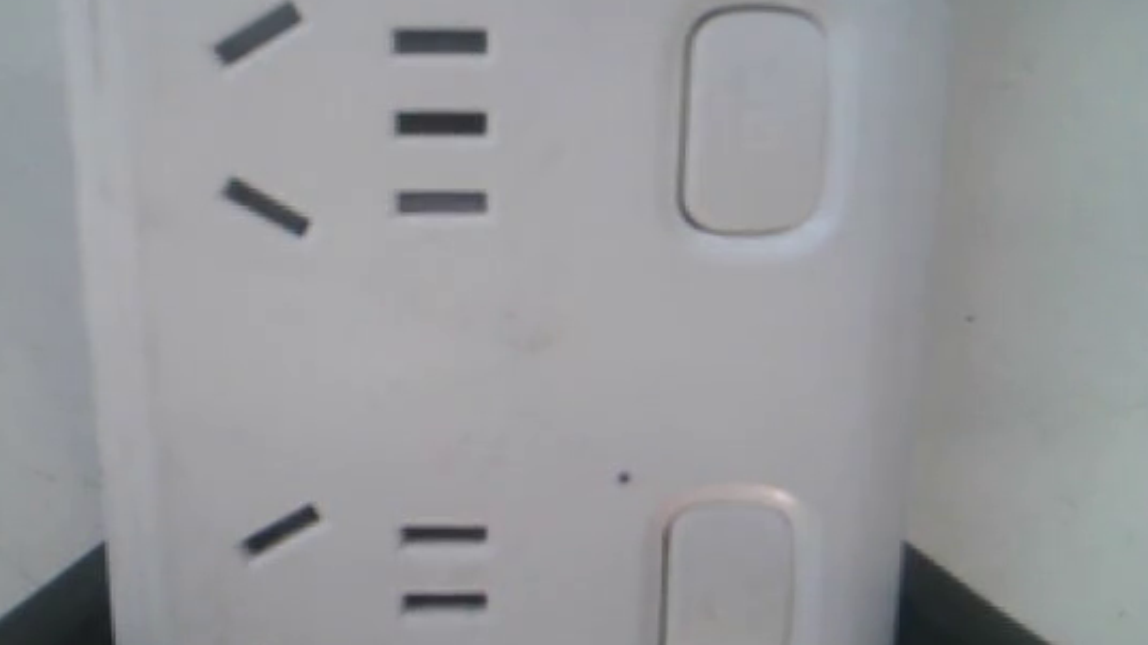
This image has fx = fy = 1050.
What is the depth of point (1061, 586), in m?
0.11
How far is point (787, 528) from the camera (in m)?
0.07
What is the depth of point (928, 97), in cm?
6.8
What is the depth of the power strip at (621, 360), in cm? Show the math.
Actual span ≈ 5.7 cm
Endpoints: (93, 360), (919, 360)
Apparent span = 919 − 93 = 826 px
Depth = focal length × actual span / apparent span = 1050 × 5.7 / 826 = 7.2 cm
